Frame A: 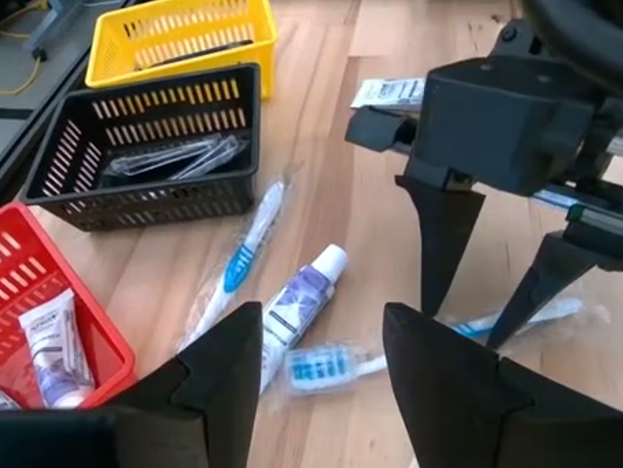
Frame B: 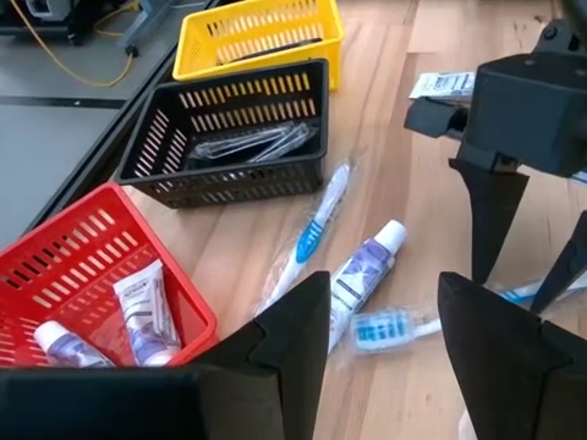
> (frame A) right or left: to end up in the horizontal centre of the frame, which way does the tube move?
right
